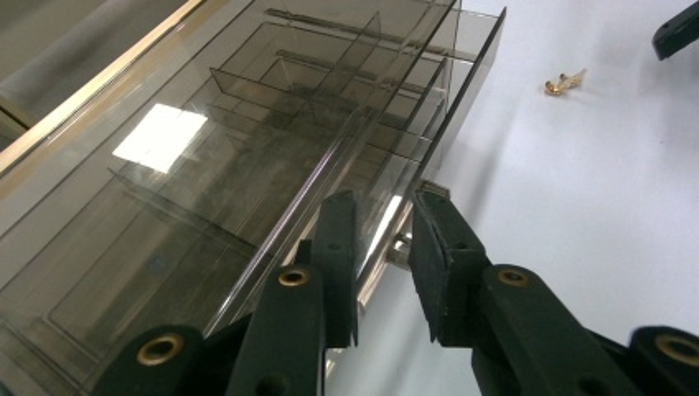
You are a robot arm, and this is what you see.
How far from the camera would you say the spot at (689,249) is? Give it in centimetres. 20
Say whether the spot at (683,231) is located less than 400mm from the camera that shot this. Yes
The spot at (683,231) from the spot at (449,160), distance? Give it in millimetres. 139
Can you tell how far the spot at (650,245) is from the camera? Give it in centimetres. 20
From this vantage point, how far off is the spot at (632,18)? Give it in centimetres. 30
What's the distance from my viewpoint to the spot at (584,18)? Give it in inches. 12
